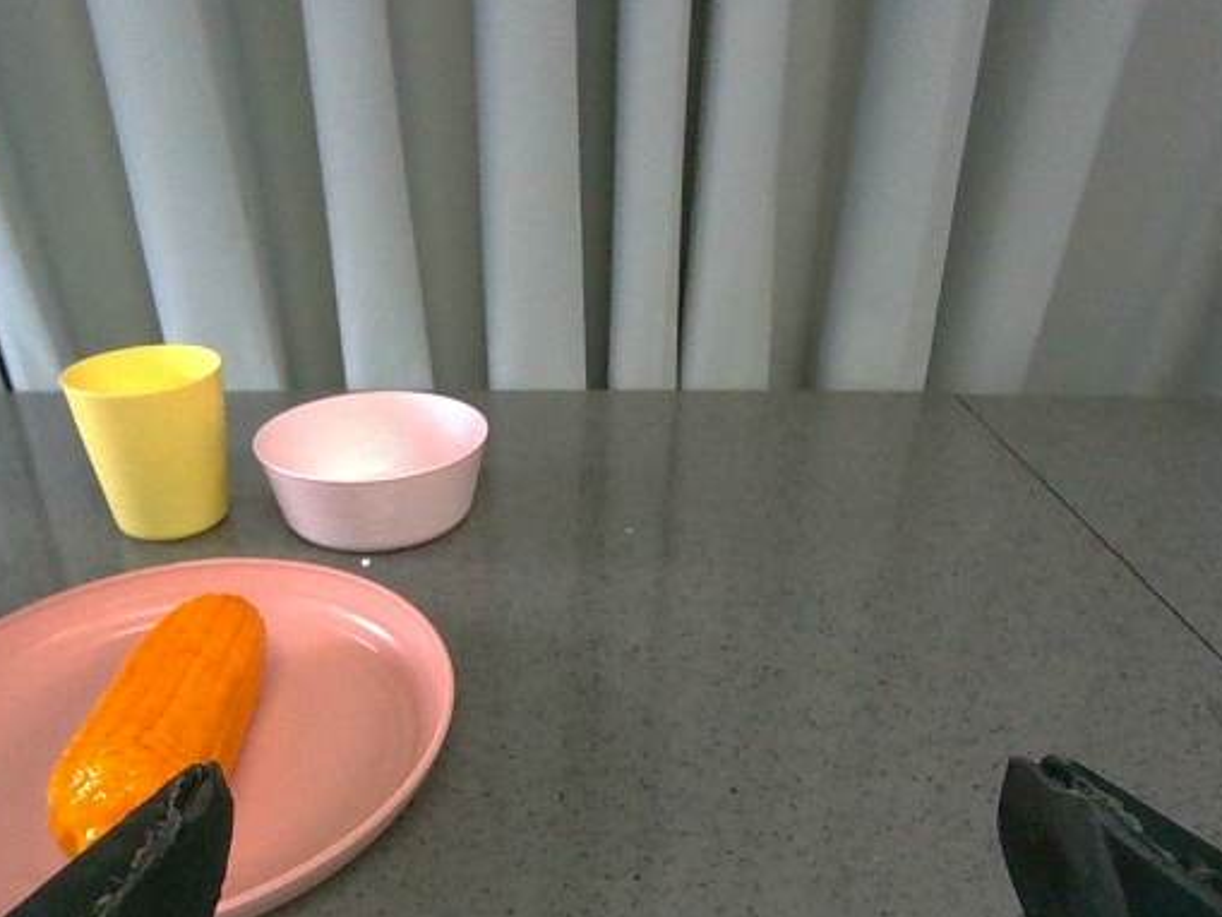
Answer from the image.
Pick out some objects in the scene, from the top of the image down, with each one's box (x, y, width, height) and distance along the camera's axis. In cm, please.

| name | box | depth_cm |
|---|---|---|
| yellow cup | [60, 346, 170, 194] | 45.3 |
| pink bowl | [252, 391, 235, 161] | 56.1 |

